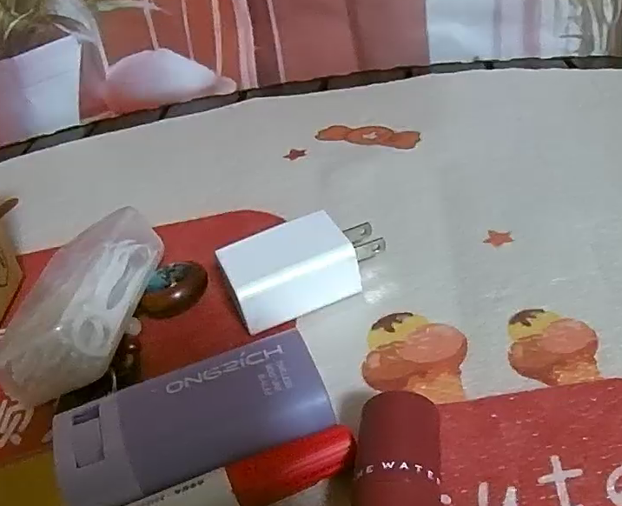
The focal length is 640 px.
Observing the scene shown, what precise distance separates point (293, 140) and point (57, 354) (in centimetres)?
20.7

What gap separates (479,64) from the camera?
0.46 m

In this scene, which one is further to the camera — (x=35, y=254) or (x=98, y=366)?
(x=35, y=254)

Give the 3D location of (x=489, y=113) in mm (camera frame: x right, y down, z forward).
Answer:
(104, -86, 375)

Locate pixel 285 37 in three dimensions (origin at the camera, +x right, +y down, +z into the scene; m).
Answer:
(-0.022, -0.163, 0.473)

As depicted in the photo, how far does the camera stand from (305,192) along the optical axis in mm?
329

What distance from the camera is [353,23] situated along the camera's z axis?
1.516 ft

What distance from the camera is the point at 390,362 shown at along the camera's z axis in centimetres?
22.2

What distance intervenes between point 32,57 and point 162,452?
411 mm

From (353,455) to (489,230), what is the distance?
13.2 cm

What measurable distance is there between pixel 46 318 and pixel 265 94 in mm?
285

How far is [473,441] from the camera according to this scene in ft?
0.62

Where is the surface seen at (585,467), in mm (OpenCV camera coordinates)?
(80, 61, 171)

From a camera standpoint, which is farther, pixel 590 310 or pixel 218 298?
pixel 218 298

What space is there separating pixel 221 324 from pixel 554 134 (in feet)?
0.70

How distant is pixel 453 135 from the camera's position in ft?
1.17

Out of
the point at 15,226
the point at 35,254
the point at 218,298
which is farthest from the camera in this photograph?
the point at 15,226

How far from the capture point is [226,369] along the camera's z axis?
0.20 meters

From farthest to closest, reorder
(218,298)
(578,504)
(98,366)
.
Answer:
1. (218,298)
2. (98,366)
3. (578,504)

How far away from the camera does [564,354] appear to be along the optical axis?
8.22 inches

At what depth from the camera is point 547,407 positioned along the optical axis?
192mm

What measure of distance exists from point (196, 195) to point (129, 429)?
0.18 meters

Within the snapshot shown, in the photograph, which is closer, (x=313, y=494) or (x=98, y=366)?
(x=313, y=494)
